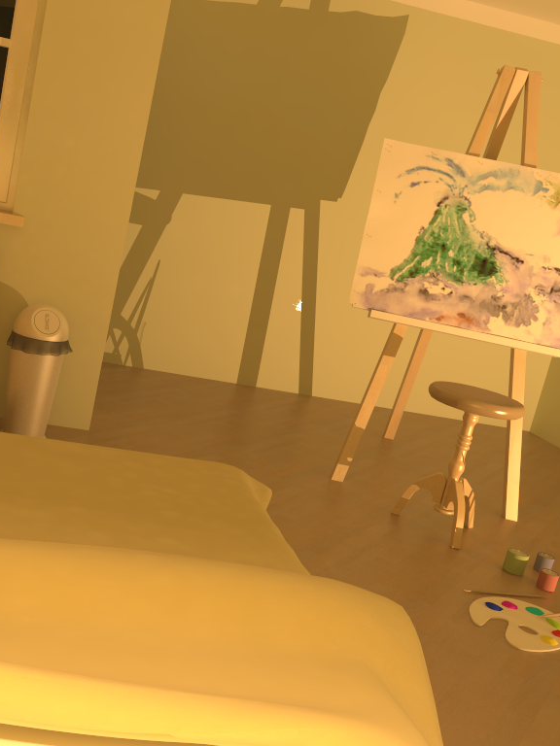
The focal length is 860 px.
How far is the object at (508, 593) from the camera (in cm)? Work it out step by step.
Edges: (464, 591), (544, 597)
True size ≈ 26.5 cm
Size in the image = √((544 - 464)² + (597 - 591)²) = 80 px
Distance from the camera = focal length · true size / size in the image = 860 · 26.5 / 80 = 284.9 cm
